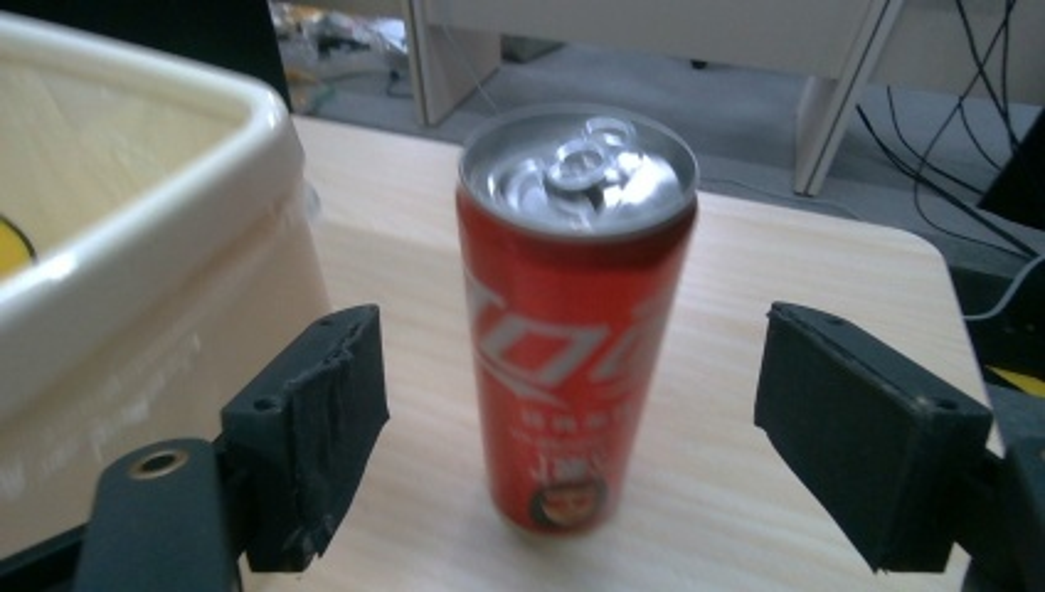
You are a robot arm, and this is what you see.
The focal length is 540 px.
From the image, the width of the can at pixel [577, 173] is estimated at 0.049 metres.
